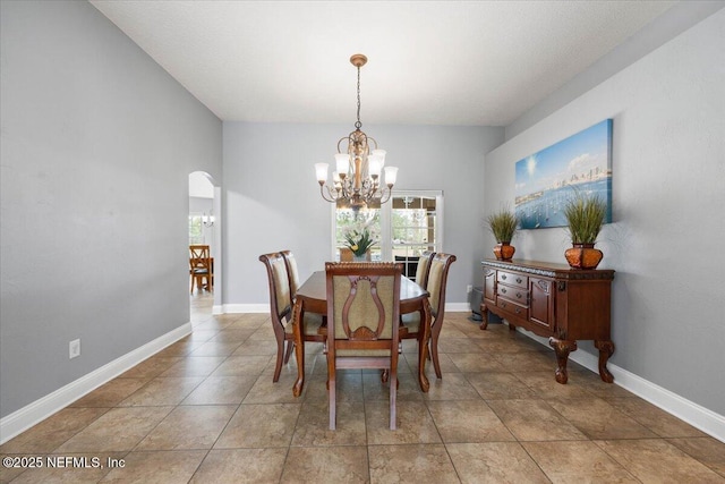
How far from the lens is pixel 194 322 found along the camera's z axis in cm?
412

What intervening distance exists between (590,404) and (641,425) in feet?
0.91

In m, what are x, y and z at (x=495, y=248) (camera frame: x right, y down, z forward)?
(1.61, 0.08, 3.65)

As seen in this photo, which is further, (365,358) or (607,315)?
(607,315)

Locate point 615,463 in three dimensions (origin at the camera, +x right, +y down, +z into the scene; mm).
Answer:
(1287, 1123, 1535)

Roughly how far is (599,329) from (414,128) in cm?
354

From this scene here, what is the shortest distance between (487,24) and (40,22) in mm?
3076

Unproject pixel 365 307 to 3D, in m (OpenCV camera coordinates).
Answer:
(0.02, 0.39, 1.79)

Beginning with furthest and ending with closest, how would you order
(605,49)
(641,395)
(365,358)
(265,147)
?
(265,147)
(605,49)
(641,395)
(365,358)

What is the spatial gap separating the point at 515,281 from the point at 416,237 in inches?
77.7

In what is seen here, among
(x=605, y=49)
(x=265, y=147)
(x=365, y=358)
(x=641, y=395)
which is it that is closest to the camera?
(x=365, y=358)

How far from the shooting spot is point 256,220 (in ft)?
15.2

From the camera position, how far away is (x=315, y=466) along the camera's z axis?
151 centimetres

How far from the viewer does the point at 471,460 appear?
1544 mm

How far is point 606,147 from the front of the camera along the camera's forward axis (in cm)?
250

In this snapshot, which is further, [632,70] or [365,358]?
[632,70]

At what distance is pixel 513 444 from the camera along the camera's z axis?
65.5 inches

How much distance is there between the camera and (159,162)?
3100mm

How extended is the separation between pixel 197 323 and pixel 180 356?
1227 millimetres

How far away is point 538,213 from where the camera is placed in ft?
11.1

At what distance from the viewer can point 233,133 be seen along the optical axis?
4.58m

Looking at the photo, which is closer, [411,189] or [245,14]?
[245,14]

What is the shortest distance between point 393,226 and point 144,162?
10.6 ft
